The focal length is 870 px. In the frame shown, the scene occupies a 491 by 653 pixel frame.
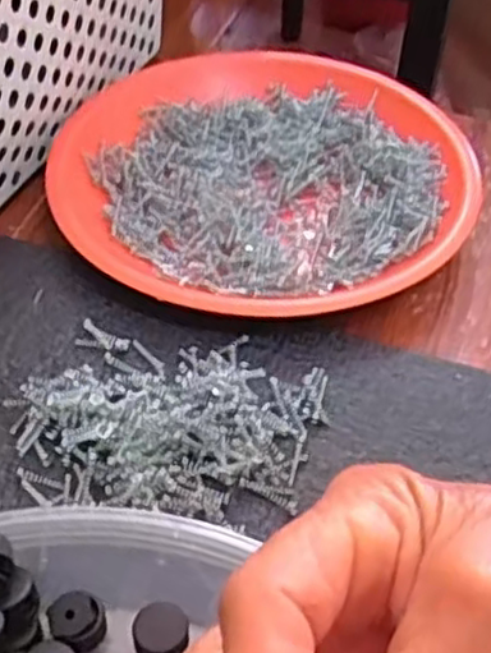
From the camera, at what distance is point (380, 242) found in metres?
0.392

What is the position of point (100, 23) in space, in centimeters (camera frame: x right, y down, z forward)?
(-7.0, -14.5, 43.6)

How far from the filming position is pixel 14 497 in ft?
0.988

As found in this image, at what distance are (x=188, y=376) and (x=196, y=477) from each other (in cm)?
4.7

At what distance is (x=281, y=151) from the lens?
1.454 ft

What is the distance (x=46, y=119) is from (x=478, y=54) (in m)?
0.602

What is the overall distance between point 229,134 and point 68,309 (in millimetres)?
140

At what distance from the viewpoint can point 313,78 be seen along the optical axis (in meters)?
0.472

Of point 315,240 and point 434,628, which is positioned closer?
point 434,628

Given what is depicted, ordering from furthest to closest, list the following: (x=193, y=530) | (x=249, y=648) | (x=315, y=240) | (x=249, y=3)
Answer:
1. (x=249, y=3)
2. (x=315, y=240)
3. (x=193, y=530)
4. (x=249, y=648)

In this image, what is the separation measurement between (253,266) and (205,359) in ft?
0.198

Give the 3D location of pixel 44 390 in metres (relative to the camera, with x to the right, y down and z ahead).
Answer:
(-0.076, 0.025, 0.328)

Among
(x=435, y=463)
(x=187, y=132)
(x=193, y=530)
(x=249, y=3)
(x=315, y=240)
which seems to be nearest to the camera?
(x=193, y=530)

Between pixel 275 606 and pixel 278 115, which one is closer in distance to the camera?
pixel 275 606

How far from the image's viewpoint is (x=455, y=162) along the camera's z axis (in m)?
0.415

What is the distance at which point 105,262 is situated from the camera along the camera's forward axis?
36.6 centimetres

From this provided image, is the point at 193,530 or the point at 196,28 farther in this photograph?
the point at 196,28

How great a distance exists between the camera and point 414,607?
0.575ft

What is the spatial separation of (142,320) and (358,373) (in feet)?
0.304

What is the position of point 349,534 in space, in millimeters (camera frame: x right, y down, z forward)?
(22, 44, 180)

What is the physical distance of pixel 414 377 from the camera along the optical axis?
34.9 cm

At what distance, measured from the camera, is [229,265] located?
38.9 centimetres

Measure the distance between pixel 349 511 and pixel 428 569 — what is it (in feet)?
0.068
